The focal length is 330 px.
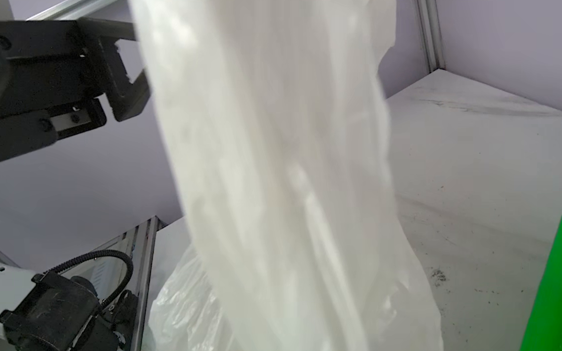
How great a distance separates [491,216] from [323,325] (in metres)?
0.416

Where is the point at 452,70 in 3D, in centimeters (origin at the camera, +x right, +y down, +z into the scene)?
(38.4, -22.0, 70.5)

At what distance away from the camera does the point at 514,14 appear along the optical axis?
493 mm

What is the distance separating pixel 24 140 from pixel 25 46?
5.1 centimetres

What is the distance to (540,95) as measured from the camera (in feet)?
1.683

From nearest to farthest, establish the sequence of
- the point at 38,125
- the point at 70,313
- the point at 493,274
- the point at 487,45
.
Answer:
1. the point at 38,125
2. the point at 493,274
3. the point at 70,313
4. the point at 487,45

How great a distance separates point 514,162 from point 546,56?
17.7 cm

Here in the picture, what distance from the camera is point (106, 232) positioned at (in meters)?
0.780

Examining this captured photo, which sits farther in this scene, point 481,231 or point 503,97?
point 503,97

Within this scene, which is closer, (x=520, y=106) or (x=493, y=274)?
(x=493, y=274)

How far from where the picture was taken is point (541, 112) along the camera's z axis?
48.5 centimetres

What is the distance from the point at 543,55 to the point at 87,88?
23.57 inches

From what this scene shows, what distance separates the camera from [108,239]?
0.789 meters

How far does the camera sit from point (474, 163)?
1.553 ft

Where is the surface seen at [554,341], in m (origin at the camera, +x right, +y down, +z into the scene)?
(0.184, 0.104, 0.212)

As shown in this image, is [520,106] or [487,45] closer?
[520,106]

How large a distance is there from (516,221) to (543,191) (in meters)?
0.057

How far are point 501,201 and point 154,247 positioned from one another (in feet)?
1.995

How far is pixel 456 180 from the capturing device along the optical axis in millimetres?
464

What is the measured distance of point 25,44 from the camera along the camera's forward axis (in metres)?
0.200

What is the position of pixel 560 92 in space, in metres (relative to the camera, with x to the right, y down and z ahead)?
(0.434, -0.121, 0.476)

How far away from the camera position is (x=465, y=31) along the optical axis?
61.3cm

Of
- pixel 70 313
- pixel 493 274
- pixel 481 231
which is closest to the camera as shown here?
pixel 493 274
